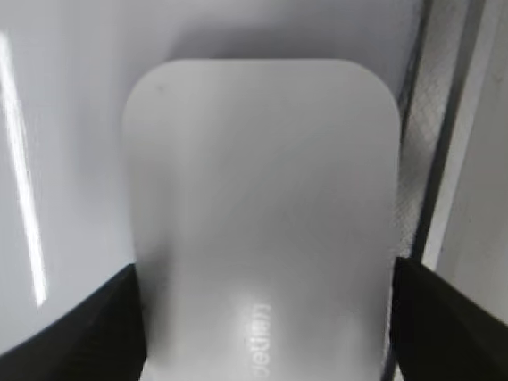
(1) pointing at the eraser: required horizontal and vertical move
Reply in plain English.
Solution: That's 1 millimetre left and 22 millimetres up.
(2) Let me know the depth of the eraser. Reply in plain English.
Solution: I'd say 101 millimetres.
